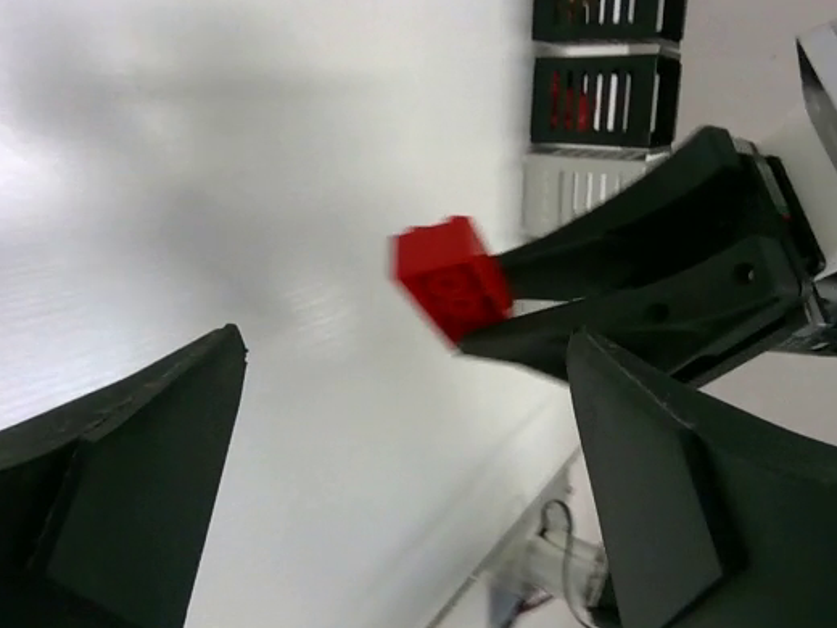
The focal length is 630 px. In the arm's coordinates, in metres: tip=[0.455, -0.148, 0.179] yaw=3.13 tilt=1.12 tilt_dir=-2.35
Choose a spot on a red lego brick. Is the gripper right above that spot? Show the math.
Red lego brick: pixel (445, 268)
Spot straight below the gripper: (58, 275)
Gap right in the picture ≈ 0.075 m
Gap up in the picture ≈ 0.004 m
Picture right, in the arm's axes = (cos(yaw), sin(yaw)) = (cos(3.13), sin(3.13)) = (-1.000, 0.012)
Picture up, in the arm's axes = (-sin(yaw), cos(yaw)) = (-0.012, -1.000)
Move = gap right × picture right + gap up × picture up = 0.075 × (-1.000, 0.012) + 0.004 × (-0.012, -1.000) = (-0.075, -0.003) m
Goal = tip + move = (0.455, -0.148) + (-0.075, -0.003) = (0.380, -0.151) m
Distance to move = √((-0.075)² + (-0.003)²) = 0.075 m
Lined up (within 0.02 m)? 0.075 ≥ 0.02, so no
